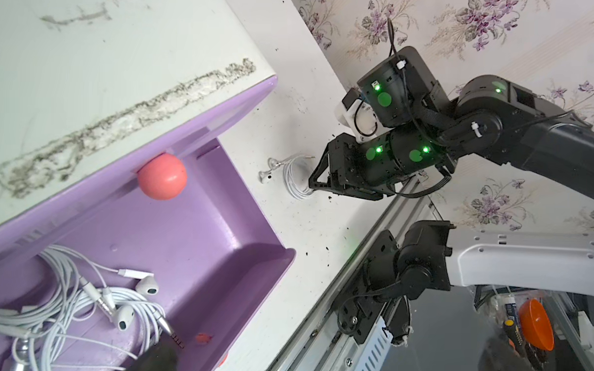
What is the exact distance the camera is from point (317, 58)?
67.9 cm

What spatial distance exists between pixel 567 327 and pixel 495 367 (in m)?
1.33

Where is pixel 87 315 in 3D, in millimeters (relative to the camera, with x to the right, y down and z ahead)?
(-139, 81, 243)

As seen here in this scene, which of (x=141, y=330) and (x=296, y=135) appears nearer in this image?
(x=141, y=330)

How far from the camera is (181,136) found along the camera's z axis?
0.533 ft

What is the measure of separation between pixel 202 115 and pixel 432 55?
0.63 metres

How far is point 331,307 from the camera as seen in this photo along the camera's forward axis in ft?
1.57

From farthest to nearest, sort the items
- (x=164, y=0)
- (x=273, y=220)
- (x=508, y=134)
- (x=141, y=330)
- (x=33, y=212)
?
(x=273, y=220) > (x=508, y=134) > (x=141, y=330) > (x=164, y=0) > (x=33, y=212)

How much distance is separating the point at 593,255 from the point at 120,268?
1.480 ft

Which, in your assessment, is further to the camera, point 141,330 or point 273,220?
point 273,220

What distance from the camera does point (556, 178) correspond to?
0.30 m

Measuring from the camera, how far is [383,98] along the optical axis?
349 millimetres

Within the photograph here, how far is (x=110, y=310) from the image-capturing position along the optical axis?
247mm

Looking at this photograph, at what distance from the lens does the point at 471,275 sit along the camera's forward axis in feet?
1.32

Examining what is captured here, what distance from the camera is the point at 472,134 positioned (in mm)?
312

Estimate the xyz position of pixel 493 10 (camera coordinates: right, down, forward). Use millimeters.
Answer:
(364, -304, 566)

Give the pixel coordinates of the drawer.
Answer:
(193, 245)

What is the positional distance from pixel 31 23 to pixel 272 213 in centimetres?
35.3
